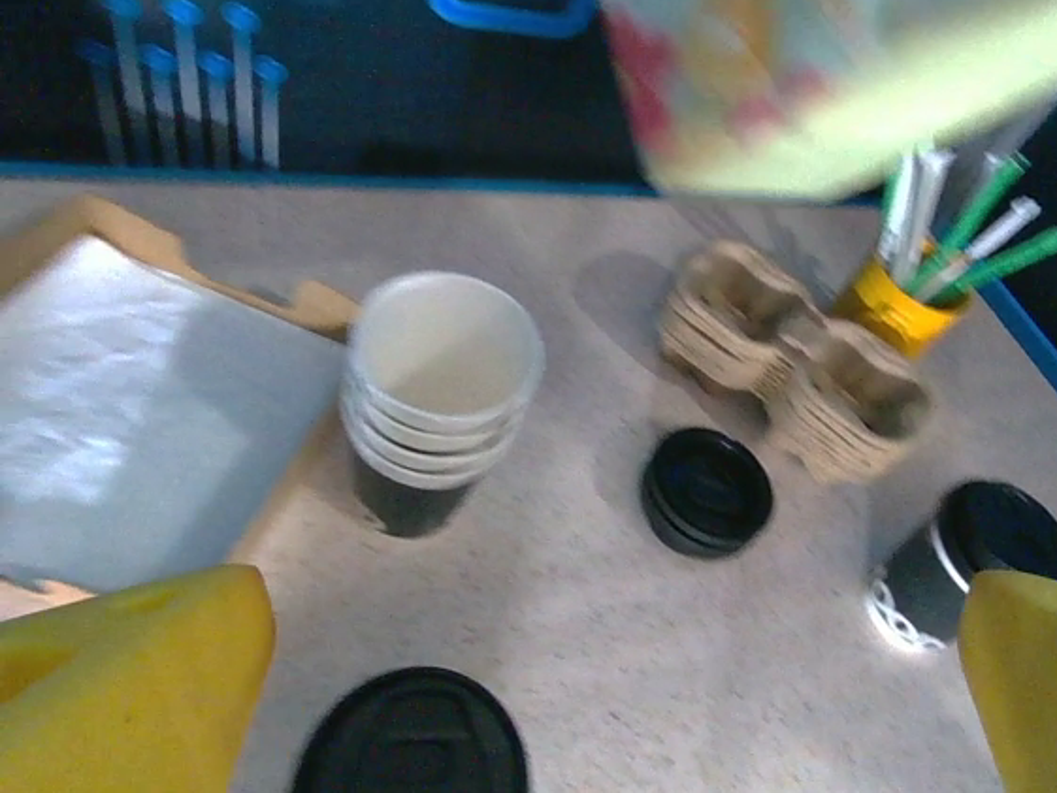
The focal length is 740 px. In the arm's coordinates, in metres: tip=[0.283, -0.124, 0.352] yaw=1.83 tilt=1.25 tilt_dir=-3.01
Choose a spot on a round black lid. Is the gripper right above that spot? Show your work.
Round black lid: pixel (421, 728)
Spot straight below the gripper: below the image
Error right in the image ~ 0.002 m
Error up in the image ~ 0.041 m
Image right, in the arm's axes = (cos(yaw), sin(yaw)) = (cos(1.83), sin(1.83)) = (-0.256, 0.967)
Image up, in the arm's axes = (-sin(yaw), cos(yaw)) = (-0.967, -0.256)
Move = error right * image right + error up * image up = 0.002 * (-0.256, 0.967) + 0.041 * (-0.967, -0.256) = (-0.040, -0.009) m
Goal = tip + move = (0.283, -0.124) + (-0.040, -0.009) = (0.243, -0.133) m
Length of the move = sqrt((-0.040)**2 + (-0.009)**2) = 0.041 m
Lined up (within 0.02 m)? 0.041 >= 0.02, so no
